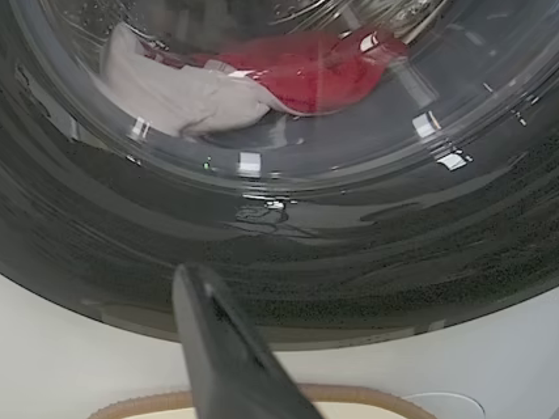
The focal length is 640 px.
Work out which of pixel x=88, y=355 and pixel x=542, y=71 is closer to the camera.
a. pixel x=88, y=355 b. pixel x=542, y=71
b
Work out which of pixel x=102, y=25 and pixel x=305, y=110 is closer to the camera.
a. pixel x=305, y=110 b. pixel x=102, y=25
b
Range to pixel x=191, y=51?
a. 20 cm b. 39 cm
b
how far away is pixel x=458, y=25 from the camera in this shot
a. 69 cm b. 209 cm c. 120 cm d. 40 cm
d
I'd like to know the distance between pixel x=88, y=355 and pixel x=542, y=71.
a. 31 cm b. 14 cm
a
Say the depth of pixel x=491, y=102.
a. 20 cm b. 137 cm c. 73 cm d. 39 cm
d
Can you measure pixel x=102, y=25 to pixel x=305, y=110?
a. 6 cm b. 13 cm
b
